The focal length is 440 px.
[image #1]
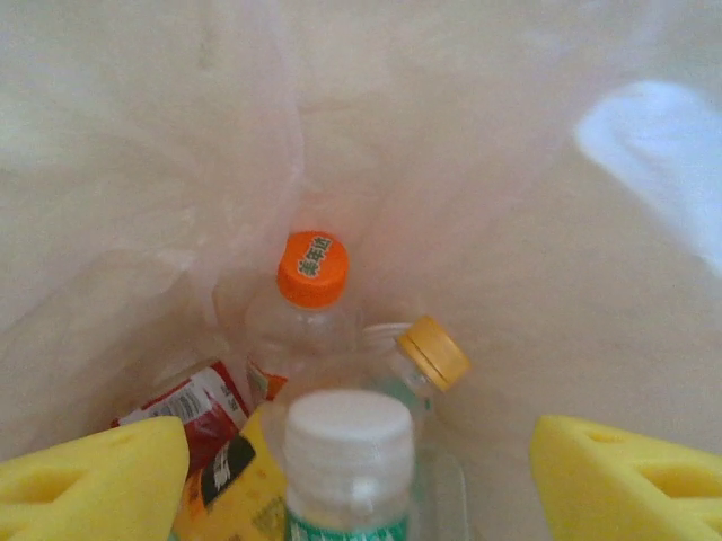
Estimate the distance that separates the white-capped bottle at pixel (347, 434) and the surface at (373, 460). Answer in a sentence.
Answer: My estimate is 1.1 centimetres.
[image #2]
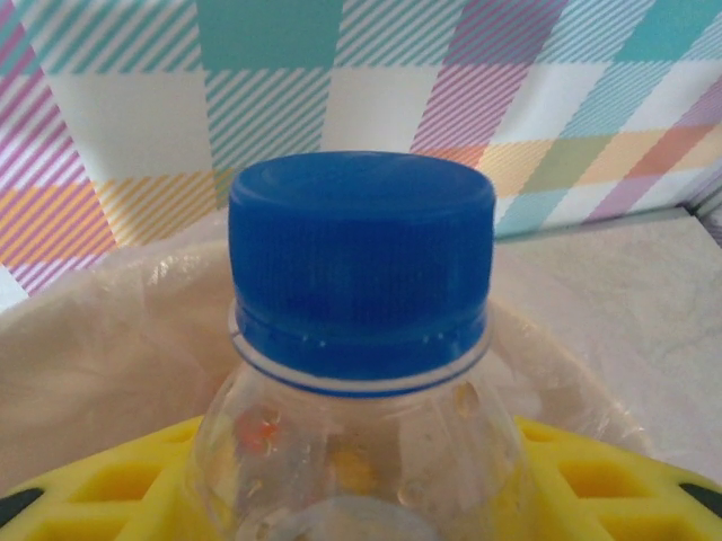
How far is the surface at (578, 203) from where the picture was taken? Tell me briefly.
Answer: Maybe 60.8 centimetres.
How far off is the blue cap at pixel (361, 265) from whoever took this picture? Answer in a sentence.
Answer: It's roughly 6.0 centimetres from the lens.
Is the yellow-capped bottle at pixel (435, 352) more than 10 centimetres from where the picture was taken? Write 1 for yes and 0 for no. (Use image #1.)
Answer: 1
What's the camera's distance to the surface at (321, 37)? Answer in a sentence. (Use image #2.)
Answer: It's 28.6 centimetres away.
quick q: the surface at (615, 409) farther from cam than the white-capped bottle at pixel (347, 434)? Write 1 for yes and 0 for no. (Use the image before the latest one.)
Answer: 1
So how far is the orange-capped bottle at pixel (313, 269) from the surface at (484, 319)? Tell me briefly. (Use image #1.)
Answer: roughly 8.1 centimetres
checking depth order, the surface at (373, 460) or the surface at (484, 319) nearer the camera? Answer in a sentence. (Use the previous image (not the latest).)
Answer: It looks like the surface at (373, 460) is nearer.
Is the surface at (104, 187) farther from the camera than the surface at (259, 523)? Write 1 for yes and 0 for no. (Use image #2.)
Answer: 1
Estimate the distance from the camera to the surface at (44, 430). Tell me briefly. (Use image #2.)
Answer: Roughly 17.2 centimetres from the viewpoint.
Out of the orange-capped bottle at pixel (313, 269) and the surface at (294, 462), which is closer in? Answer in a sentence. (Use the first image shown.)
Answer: I'd say the surface at (294, 462).
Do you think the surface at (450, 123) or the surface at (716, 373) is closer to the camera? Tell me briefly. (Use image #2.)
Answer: Closer: the surface at (450, 123)
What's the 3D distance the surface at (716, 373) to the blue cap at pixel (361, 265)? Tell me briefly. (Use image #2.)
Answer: Estimated: 67.8 centimetres.
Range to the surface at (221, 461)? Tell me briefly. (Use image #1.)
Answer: Estimated at 18.3 centimetres.
